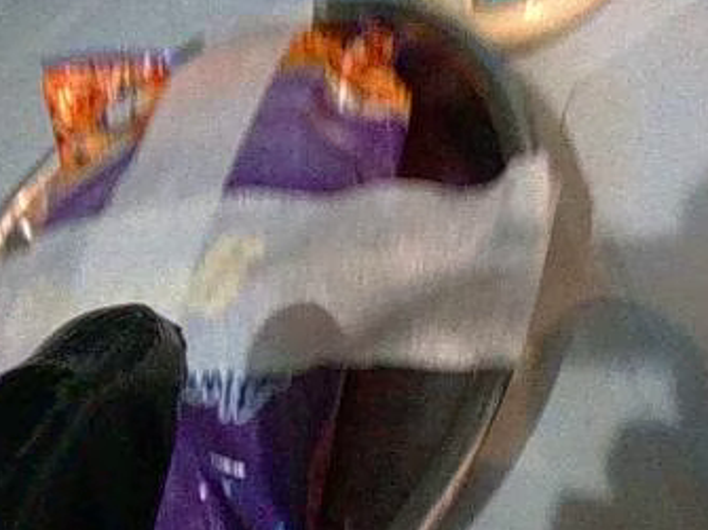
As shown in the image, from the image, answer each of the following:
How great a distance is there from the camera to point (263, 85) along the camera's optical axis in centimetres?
18.4

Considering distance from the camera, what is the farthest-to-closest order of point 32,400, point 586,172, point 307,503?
point 586,172 → point 307,503 → point 32,400

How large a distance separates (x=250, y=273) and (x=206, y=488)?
0.128ft

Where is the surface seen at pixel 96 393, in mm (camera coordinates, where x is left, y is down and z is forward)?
(22, 11, 75)

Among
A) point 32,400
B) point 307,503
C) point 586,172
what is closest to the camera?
point 32,400

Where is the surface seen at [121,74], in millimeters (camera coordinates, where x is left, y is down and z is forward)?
(58, -48, 219)

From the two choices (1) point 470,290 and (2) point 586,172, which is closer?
(1) point 470,290

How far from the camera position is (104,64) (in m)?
0.223

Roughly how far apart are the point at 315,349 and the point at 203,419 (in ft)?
0.072

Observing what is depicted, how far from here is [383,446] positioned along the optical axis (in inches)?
5.91

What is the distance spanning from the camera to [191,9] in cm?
33.0

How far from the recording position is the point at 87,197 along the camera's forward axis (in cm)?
20.2

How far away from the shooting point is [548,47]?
8.04 inches

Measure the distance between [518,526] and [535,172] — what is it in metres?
0.062

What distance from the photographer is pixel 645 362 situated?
0.150 meters

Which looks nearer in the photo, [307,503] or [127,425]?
[127,425]

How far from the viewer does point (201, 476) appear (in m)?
0.140

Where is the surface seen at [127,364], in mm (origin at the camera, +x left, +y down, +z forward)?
(22, 10, 84)

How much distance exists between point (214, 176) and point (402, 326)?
5.4 cm

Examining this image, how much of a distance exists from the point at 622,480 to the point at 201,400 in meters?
0.072

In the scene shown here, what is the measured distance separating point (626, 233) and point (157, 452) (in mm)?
107

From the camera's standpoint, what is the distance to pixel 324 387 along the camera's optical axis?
0.484 ft

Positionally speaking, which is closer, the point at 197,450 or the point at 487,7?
the point at 197,450
